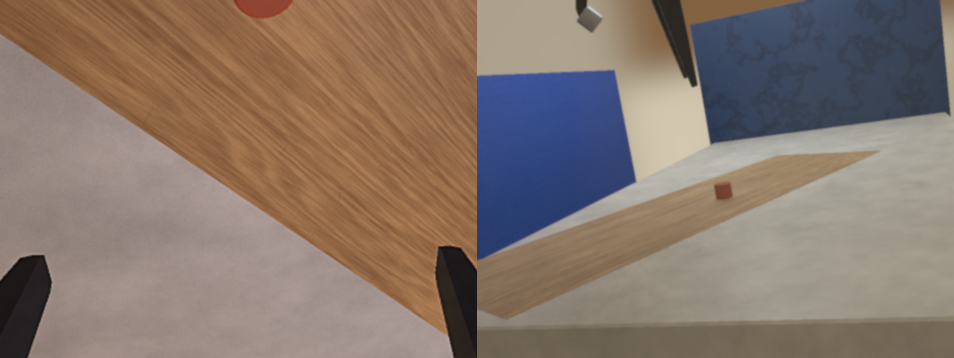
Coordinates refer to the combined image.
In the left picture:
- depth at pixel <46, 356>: 41 cm
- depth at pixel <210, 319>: 41 cm
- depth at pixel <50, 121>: 30 cm
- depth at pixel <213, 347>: 43 cm
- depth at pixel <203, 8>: 27 cm
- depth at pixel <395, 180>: 35 cm
